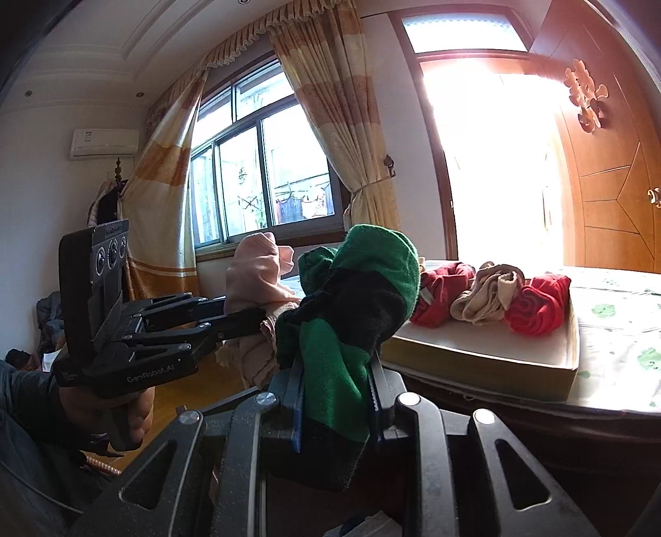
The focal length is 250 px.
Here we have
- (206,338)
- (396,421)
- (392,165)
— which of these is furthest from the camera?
(392,165)

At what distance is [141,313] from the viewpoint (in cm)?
15.9

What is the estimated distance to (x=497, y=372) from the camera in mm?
156

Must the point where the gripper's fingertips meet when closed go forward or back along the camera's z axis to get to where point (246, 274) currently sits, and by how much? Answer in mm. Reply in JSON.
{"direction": "forward", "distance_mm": 54}

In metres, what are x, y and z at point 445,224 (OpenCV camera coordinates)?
(0.595, -0.307, 1.242)

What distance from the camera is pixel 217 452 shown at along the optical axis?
0.206 ft

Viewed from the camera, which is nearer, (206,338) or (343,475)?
(343,475)

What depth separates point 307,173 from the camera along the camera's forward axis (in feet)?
4.89

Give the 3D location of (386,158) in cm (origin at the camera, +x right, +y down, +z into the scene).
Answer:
(27.8, -66.4, 122.2)

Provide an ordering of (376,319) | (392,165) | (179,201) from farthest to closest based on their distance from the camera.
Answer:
(179,201) → (392,165) → (376,319)

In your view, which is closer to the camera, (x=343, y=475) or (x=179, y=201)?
(x=343, y=475)

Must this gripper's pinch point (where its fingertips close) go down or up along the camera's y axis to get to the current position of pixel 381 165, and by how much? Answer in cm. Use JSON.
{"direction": "up", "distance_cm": 65.2}

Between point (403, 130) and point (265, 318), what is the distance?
1.35 meters

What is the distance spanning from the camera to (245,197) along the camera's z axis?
5.827ft

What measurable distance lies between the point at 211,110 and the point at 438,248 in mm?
2230

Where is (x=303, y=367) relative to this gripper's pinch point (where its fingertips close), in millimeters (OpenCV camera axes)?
(-14, -2, -32)

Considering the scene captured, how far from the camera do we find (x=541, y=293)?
19.9cm

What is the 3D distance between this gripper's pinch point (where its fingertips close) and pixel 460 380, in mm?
124

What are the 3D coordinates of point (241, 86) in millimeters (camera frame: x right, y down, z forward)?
(-785, -1644, 1539)

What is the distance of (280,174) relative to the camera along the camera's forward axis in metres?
1.58

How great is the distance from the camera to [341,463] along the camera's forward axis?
7.8cm

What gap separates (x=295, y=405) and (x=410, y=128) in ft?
4.71

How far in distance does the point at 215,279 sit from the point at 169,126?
1407 millimetres

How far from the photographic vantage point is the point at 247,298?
0.610 feet

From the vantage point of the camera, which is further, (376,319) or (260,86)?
(260,86)

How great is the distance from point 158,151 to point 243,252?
2.12 metres

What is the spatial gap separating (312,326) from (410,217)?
131.7 cm
